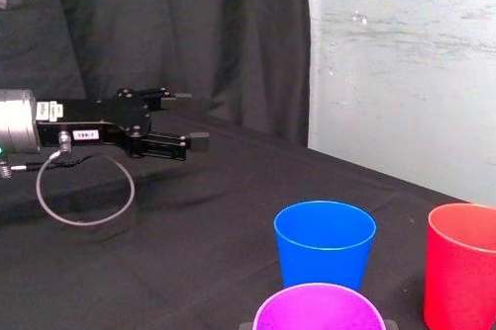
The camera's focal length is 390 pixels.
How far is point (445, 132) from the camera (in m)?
0.755
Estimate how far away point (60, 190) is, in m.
0.480
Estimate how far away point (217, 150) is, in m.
0.621
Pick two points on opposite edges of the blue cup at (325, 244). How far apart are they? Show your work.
Actual span ≈ 5.5 cm
Edge pixels: (277, 242), (370, 247)
Apparent span = sqrt((370 - 277)^2 + (247 - 242)^2) = 93 px
